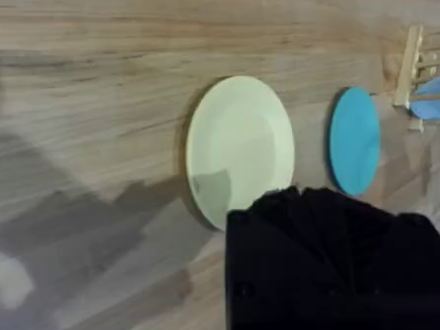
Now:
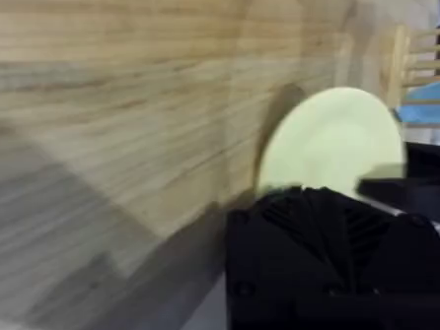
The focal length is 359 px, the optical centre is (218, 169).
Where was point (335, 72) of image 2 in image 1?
[307, 68]
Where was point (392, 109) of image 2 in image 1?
[399, 106]
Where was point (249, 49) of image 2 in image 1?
[197, 46]
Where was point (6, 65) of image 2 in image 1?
out of view
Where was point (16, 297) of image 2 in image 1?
[2, 185]
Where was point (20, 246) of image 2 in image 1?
[5, 155]
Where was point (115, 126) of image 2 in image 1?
[73, 92]
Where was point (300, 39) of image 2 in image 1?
[259, 39]
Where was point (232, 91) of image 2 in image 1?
[180, 76]
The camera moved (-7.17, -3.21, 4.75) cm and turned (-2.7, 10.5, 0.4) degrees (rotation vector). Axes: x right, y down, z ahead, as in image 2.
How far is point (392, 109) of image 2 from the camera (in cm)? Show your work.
Same point in image 1: (399, 106)
Lens distortion: small
With the camera's turn undone = (399, 106) rotated by (2.7, -10.5, -0.4) degrees = (323, 92)
Disparity in x = 323 - 392 = -69 px
Pixels from centre = 323 - 218 = 105 px
Depth = (focal length * move right - pixels from centre * move ahead) / disparity = (359 * (-7.17) - 105 * 4.75) / (-69) = (-2574.03 - 498.75) / (-69) = -3072.78 / (-69) = 44.5 cm
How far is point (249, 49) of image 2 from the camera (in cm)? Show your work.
Same point in image 1: (197, 46)
Lens distortion: small
With the camera's turn undone = (197, 46) rotated by (2.7, -10.5, -0.4) degrees = (128, 23)
Disparity in x = 128 - 249 = -121 px
Pixels from centre = 128 - 218 = -90 px
Depth = (focal length * move right - pixels from centre * move ahead) / disparity = (359 * (-7.17) - (-90) * 4.75) / (-121) = (-2574.03 - (-427.5)) / (-121) = -2146.53 / (-121) = 17.7 cm
